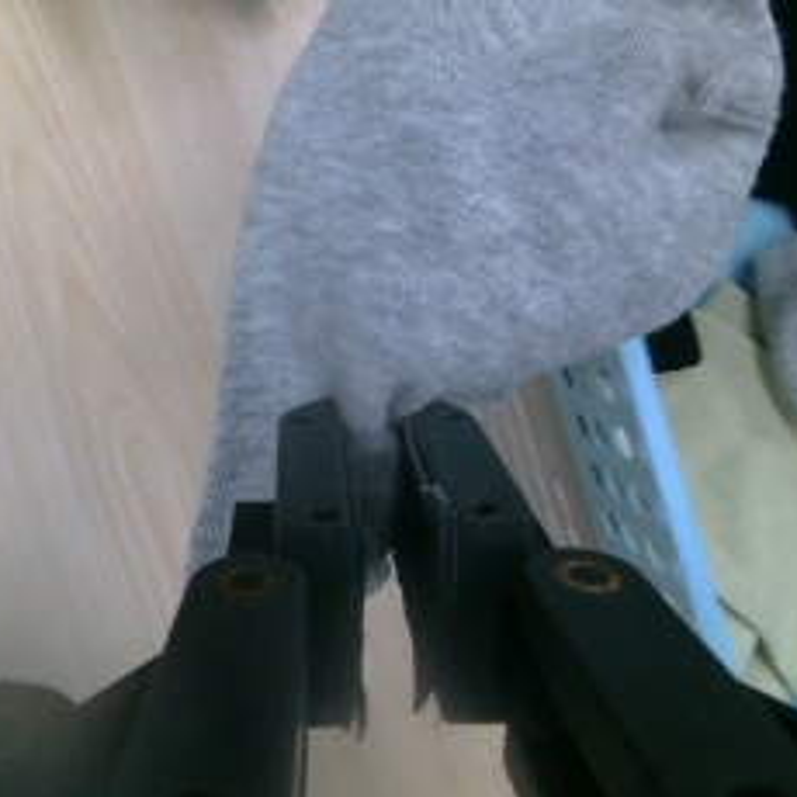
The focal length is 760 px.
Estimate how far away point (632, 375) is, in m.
0.15
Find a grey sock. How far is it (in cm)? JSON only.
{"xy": [511, 157], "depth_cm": 10.9}
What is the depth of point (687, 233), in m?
0.12
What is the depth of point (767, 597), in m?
0.22
